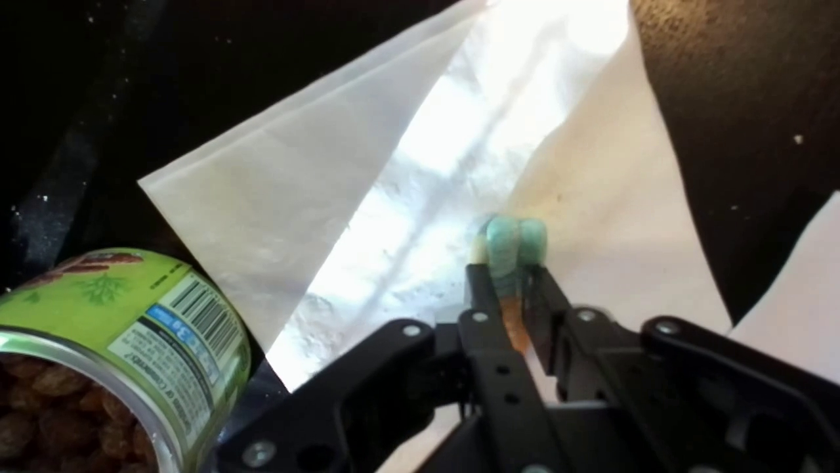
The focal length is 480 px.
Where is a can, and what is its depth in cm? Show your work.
Location: (121, 316)
Opposite edges: (46, 273), (230, 409)
Apparent span = sqrt((230 - 46)^2 + (409 - 273)^2) = 229 px
Physical span: about 7.3 cm
Distance from the camera = focal length * physical span / apparent span = 480 * 7.3 / 229 = 15.3 cm
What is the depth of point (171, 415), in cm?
13.5
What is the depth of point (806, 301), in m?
0.186
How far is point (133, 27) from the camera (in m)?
0.153
